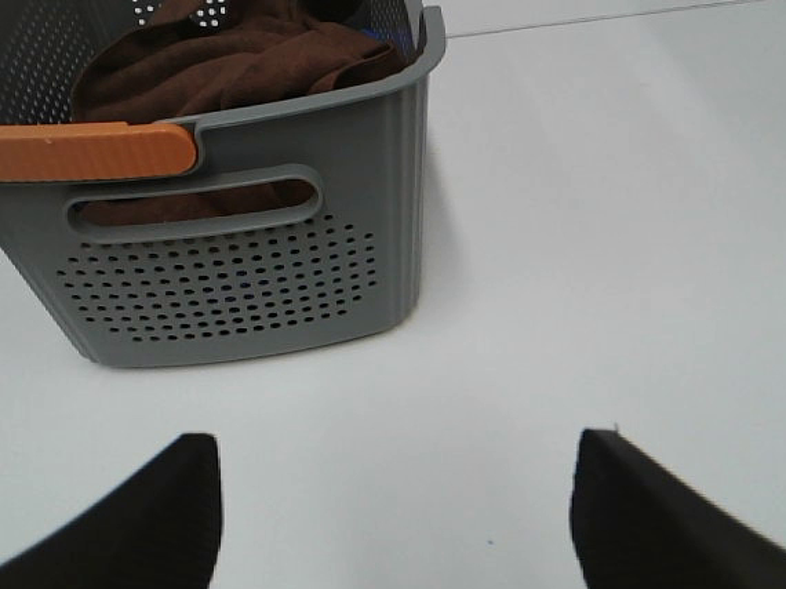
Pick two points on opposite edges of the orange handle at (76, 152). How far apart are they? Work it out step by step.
Physical span ≈ 2.5 cm
Edges: (76, 123), (76, 181)
Apparent span = 181 − 123 = 58 px
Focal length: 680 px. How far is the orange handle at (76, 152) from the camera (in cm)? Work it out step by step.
Depth = focal length × physical span / apparent span = 680 × 2.5 / 58 = 29.3 cm
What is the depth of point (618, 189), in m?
0.54
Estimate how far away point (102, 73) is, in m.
0.45
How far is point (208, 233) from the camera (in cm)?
34.3
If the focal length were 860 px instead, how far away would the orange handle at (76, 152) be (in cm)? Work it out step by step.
Depth = focal length × physical span / apparent span = 860 × 2.5 / 58 = 37.1 cm
